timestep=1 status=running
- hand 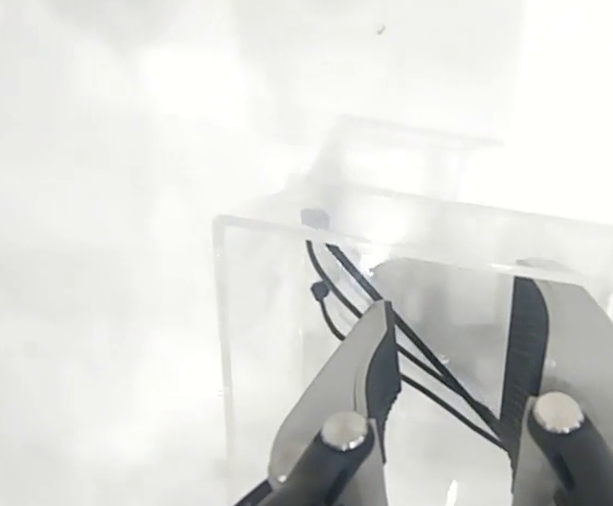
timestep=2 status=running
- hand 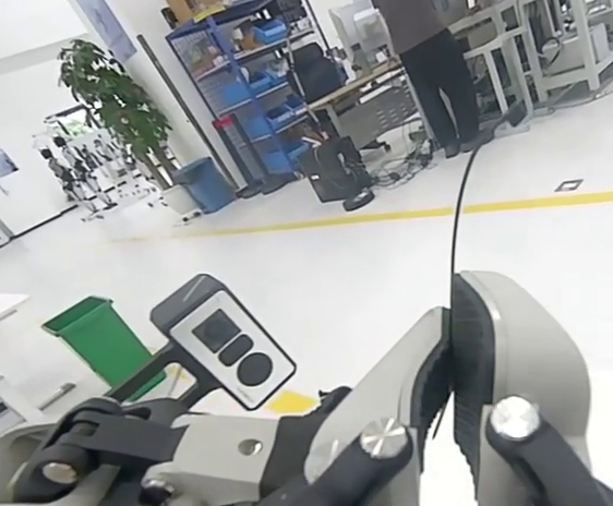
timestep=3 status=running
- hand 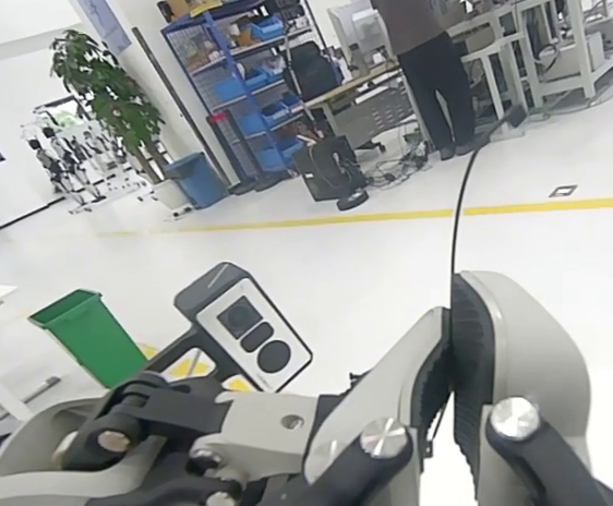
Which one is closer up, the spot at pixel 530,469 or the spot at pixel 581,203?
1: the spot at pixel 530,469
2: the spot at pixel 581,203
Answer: 1
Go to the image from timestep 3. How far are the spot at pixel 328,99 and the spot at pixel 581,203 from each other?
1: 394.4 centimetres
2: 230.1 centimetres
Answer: 2
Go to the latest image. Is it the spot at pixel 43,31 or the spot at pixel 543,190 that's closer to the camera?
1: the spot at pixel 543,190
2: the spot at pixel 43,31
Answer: 1
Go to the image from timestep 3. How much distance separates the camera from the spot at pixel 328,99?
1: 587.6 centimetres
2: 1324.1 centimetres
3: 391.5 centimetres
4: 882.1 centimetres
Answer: 3
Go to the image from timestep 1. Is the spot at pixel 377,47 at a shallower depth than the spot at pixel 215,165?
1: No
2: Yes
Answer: 2
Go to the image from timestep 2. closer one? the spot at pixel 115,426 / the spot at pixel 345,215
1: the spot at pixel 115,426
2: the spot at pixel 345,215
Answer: 1
